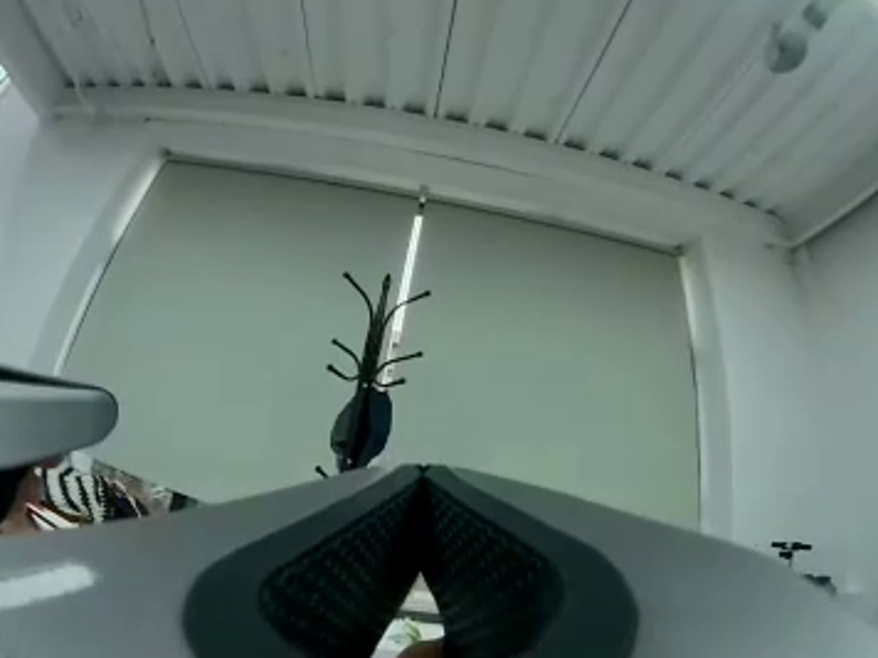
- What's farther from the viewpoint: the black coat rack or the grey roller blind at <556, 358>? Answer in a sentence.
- Measured from the camera, the farther of the black coat rack and the grey roller blind at <556, 358> is the grey roller blind.
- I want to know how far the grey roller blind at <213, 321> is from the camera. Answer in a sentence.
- The grey roller blind at <213, 321> sits 168 cm from the camera.
